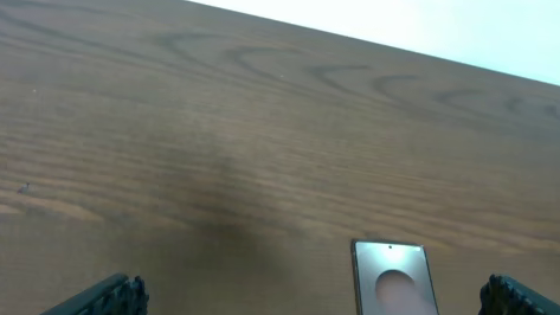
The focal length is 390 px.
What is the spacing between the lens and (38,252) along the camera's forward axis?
307mm

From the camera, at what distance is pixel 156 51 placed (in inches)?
18.62

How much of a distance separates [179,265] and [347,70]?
0.352 m

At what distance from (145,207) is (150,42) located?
229 millimetres

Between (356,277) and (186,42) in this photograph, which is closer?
(356,277)

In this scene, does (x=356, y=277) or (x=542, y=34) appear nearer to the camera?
(x=356, y=277)

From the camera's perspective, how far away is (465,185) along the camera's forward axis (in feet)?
1.502

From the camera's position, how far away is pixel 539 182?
1.619ft

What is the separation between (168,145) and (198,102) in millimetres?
69

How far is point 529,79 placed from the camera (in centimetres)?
65.5

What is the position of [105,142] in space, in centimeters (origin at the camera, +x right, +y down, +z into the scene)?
(-16.4, -1.4, 38.0)

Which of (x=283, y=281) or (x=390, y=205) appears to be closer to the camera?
(x=283, y=281)

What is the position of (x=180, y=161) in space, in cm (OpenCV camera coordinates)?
(-9.6, 0.4, 38.7)

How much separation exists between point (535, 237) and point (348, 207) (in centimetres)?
24.0

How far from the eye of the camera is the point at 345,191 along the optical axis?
410 millimetres

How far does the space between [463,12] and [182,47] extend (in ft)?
1.341

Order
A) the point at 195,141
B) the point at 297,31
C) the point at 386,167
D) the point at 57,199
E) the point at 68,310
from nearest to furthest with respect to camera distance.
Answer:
the point at 68,310 < the point at 57,199 < the point at 195,141 < the point at 386,167 < the point at 297,31

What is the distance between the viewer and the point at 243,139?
1.385 feet

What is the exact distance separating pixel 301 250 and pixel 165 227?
122 millimetres

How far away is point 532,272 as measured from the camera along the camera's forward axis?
15.73 inches

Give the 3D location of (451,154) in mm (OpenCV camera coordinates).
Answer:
(225, -4, 486)

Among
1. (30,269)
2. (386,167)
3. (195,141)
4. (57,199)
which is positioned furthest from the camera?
(386,167)

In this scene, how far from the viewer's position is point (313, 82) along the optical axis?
0.507 metres
